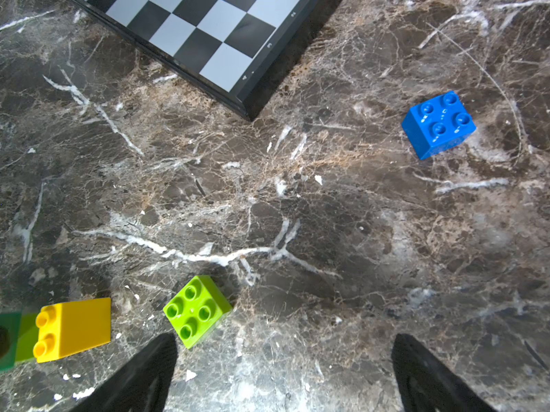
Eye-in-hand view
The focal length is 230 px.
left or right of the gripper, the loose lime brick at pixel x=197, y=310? Left
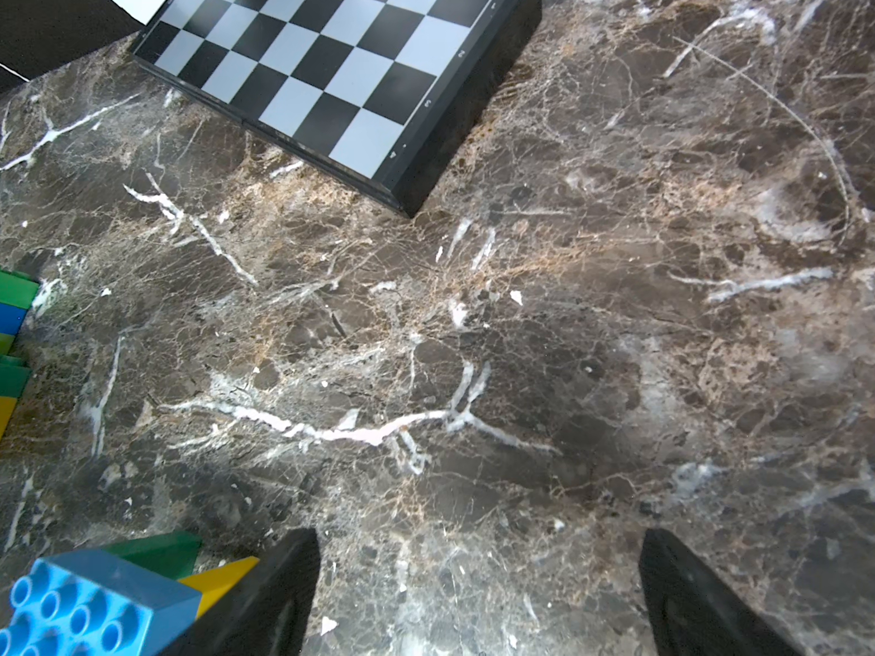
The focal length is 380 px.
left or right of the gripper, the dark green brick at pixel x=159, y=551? Left
